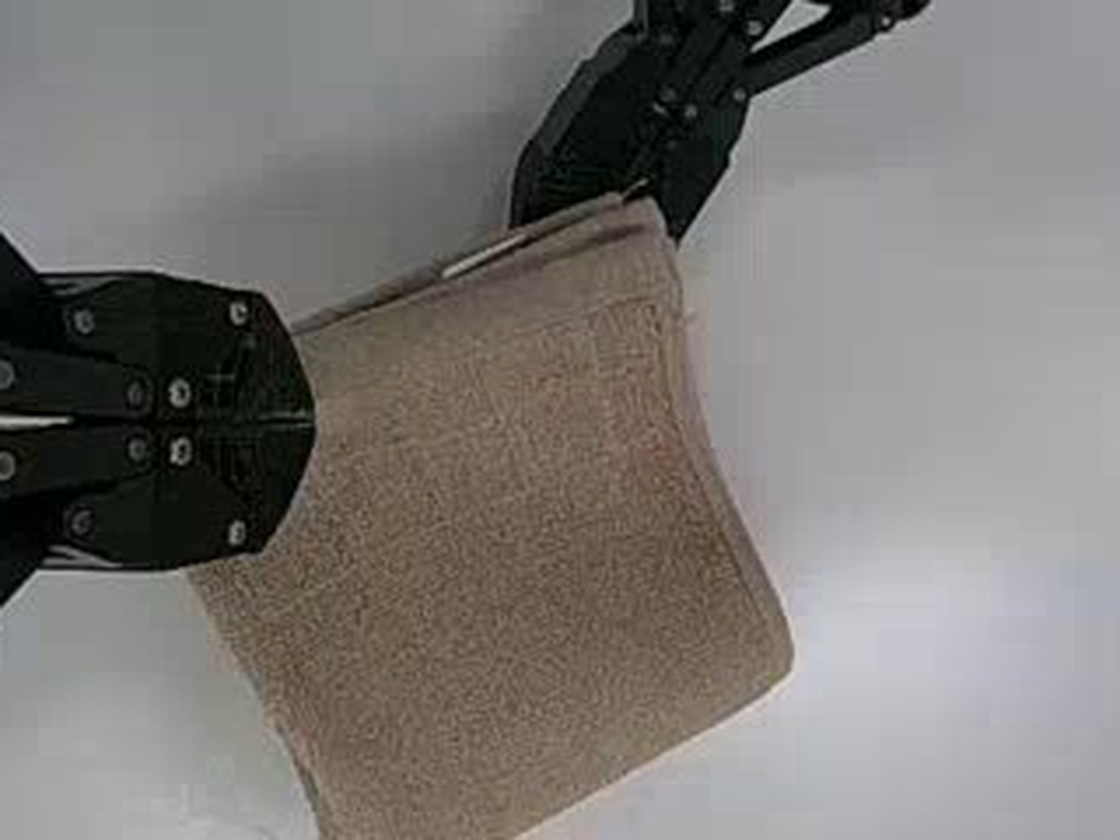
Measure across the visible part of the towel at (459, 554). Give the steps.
Physical size ≈ 15.7 cm
Edge pixels: (232, 643), (712, 457)
Apparent size = √((712 - 232)² + (643 - 457)²) = 515 px
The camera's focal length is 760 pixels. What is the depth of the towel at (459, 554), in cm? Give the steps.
Distance from the camera = focal length · physical size / apparent size = 760 · 15.7 / 515 = 23.2 cm
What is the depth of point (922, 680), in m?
0.360
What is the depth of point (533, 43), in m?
0.264
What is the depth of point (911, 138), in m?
0.318
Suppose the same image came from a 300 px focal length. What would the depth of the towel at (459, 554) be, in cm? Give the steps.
Distance from the camera = focal length · physical size / apparent size = 300 · 15.7 / 515 = 9.1 cm
